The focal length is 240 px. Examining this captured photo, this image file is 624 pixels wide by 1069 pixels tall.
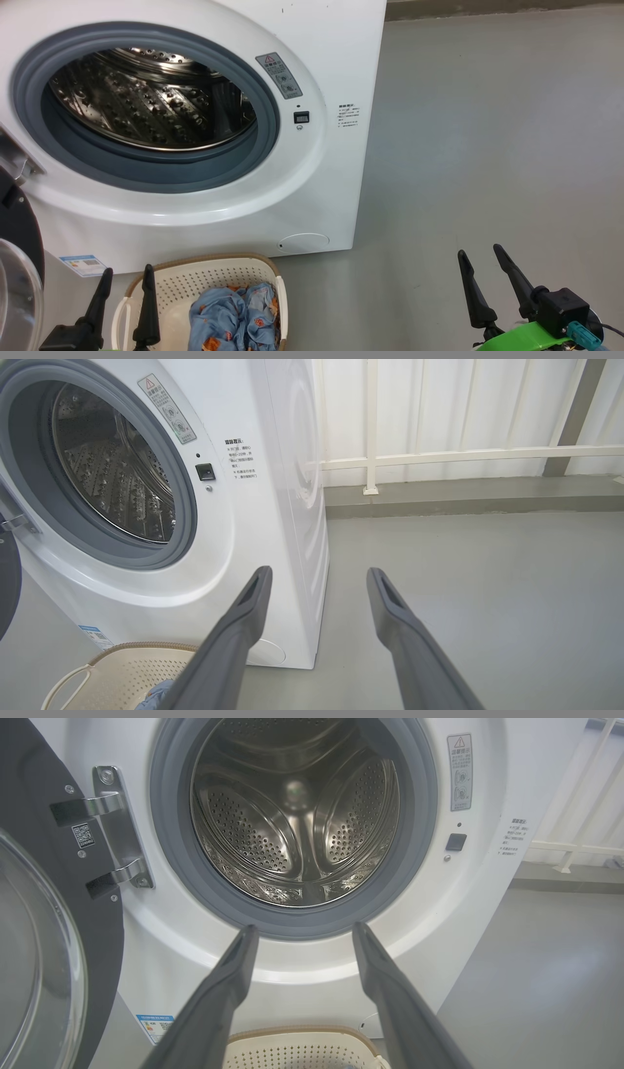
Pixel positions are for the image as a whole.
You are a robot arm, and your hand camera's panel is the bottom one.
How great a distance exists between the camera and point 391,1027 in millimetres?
68

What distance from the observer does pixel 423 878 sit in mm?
324

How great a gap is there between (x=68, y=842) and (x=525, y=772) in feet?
1.45

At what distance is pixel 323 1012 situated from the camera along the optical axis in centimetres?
42.7

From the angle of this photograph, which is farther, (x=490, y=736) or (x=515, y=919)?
(x=515, y=919)

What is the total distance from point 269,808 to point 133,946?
0.38 m

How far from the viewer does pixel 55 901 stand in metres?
0.18

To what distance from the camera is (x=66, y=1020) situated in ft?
0.65

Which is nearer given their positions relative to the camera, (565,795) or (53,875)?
(53,875)

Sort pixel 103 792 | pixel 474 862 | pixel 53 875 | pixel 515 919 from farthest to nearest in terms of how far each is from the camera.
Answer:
pixel 515 919
pixel 474 862
pixel 103 792
pixel 53 875

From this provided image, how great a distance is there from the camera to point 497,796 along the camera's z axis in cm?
26.2

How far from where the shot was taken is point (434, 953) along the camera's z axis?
1.219 ft

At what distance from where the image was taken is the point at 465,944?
14.44 inches

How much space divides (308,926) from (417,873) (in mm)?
166

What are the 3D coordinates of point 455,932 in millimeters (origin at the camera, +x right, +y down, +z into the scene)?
(212, 66, 353)

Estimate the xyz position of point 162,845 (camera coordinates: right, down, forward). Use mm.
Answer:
(-166, -48, 265)

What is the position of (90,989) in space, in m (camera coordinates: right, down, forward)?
(-0.215, 0.098, 0.223)

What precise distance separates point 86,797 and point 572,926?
1.47 m

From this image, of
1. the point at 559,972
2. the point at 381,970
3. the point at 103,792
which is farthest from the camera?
the point at 559,972

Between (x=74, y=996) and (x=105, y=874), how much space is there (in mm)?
116

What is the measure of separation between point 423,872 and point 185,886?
30.7 cm

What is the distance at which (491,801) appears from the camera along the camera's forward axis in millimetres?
268

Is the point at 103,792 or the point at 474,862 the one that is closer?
the point at 103,792
